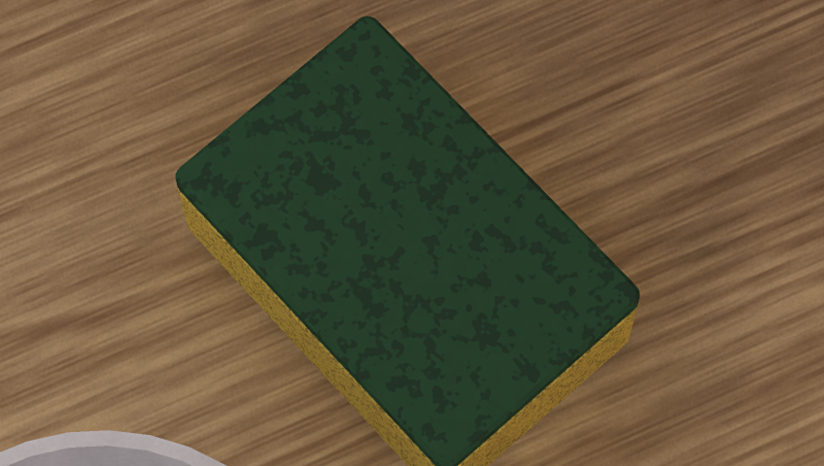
How far from the camera would you say the sponge seen at column 406, row 252 is?
Answer:
23.5 inches.
What's the depth to the spot at pixel column 150, row 223?
Answer:
25.0 inches.
What depth does the camera see the spot at pixel column 223, row 264 at?
Answer:
24.7 inches.
Checking: how far is the spot at pixel column 386, row 147 from my camera right now?
Answer:
23.8 inches.
Along the viewing direction, how far away is the spot at pixel column 586, row 277?
Answer:
23.4 inches.
